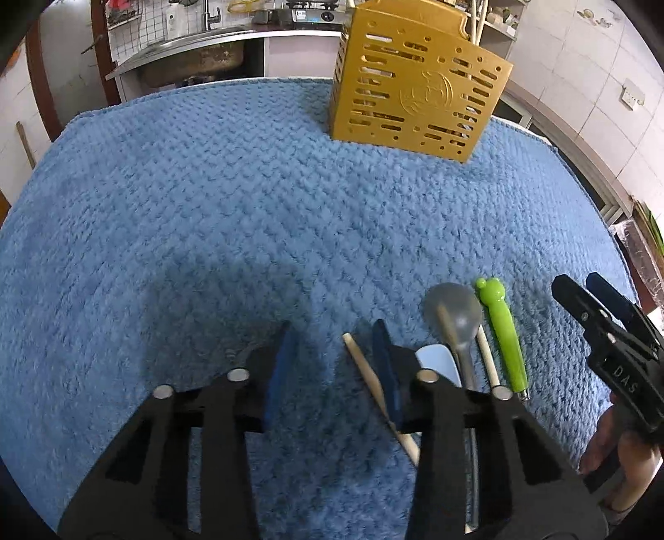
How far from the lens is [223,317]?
126 mm

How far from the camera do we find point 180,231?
149 mm

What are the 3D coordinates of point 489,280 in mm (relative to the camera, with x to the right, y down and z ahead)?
(108, 11, 151)

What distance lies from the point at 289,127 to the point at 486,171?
0.721ft

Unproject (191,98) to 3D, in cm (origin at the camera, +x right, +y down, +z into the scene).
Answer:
(-19.1, -22.8, 25.7)

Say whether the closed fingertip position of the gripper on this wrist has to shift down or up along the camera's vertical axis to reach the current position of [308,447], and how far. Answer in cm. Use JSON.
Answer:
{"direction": "down", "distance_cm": 5.1}

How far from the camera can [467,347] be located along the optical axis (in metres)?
0.132

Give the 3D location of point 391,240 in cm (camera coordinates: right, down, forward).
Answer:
(4.0, -1.6, 16.6)

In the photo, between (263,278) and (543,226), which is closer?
(263,278)

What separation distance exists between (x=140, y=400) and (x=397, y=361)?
0.131m

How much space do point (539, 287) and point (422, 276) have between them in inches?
4.82

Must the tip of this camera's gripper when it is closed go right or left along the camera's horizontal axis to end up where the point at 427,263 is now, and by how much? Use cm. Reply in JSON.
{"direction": "right", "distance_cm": 6.4}

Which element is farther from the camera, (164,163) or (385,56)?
(164,163)

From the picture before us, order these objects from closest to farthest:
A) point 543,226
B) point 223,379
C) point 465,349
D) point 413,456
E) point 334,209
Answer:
1. point 223,379
2. point 413,456
3. point 465,349
4. point 334,209
5. point 543,226

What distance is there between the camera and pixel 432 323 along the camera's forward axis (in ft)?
0.452

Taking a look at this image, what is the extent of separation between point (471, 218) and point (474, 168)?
9.0 cm

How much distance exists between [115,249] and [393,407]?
0.193 meters

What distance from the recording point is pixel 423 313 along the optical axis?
141mm

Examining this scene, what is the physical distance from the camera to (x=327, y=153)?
207 mm

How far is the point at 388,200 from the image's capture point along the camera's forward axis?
0.186 m

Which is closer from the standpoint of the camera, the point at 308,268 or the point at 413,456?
the point at 413,456

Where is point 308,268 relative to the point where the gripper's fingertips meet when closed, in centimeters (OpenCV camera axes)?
(-1.3, -3.2, 1.7)

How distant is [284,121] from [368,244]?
165 millimetres

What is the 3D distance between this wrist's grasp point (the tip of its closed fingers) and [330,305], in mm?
15

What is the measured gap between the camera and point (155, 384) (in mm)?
100

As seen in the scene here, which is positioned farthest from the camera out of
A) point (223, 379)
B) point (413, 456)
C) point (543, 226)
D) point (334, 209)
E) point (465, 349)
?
point (543, 226)

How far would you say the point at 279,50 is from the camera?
71.6 cm
